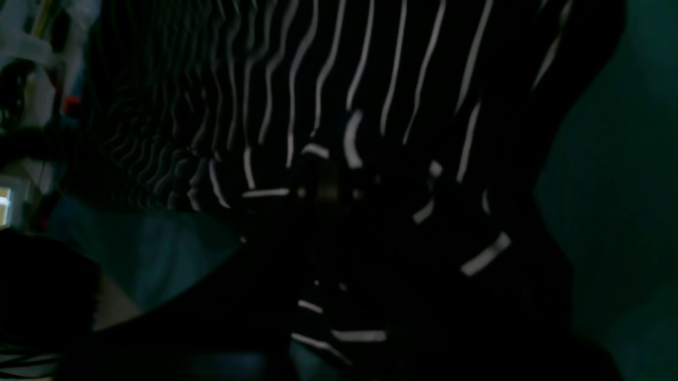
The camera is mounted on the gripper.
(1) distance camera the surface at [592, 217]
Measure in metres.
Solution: 0.123
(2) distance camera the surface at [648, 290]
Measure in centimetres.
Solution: 11.2
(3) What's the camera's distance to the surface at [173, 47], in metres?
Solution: 0.328
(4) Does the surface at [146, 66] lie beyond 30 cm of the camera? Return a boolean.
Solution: true
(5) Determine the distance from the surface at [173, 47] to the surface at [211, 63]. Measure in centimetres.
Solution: 8.3
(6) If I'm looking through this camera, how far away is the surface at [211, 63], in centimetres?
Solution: 28.7
